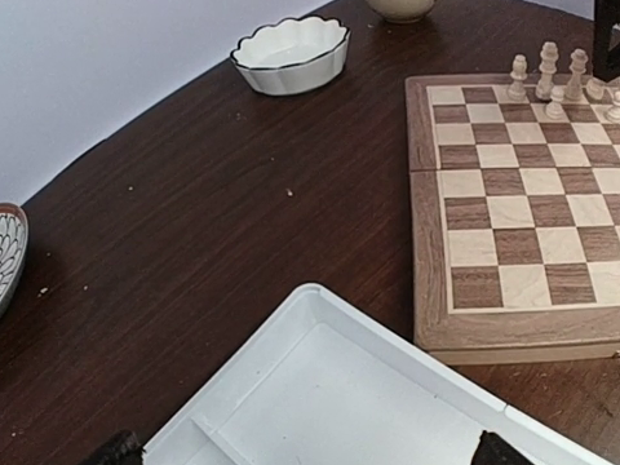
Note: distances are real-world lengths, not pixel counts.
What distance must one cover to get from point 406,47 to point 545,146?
26.0 centimetres

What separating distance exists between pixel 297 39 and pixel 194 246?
323 mm

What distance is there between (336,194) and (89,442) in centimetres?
27.1

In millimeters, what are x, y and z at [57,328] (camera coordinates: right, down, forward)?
(-217, 82, 324)

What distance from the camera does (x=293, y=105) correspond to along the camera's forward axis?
460mm

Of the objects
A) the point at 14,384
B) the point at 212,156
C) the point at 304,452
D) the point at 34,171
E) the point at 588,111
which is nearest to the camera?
the point at 304,452

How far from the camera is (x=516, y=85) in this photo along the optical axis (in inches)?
13.80

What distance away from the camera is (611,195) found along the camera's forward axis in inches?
10.45

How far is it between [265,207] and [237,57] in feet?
0.741

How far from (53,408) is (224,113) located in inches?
14.01

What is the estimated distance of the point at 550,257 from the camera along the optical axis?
0.814 ft

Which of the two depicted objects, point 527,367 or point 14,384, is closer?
point 527,367

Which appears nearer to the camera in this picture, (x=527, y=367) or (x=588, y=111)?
(x=527, y=367)

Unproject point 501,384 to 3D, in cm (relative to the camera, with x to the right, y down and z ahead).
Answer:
(11.4, 8.9, 22.9)

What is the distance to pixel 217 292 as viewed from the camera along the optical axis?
0.317 metres

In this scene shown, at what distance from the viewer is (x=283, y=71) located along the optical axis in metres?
0.435

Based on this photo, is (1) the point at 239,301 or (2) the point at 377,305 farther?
(1) the point at 239,301

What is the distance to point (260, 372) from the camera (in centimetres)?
25.2

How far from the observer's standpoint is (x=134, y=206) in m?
0.406

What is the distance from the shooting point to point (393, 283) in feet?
0.957

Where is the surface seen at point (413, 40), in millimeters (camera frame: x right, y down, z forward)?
(134, -246, 511)

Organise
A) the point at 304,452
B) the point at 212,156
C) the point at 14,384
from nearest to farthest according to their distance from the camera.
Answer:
the point at 304,452 → the point at 14,384 → the point at 212,156

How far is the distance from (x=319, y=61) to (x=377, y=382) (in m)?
0.330
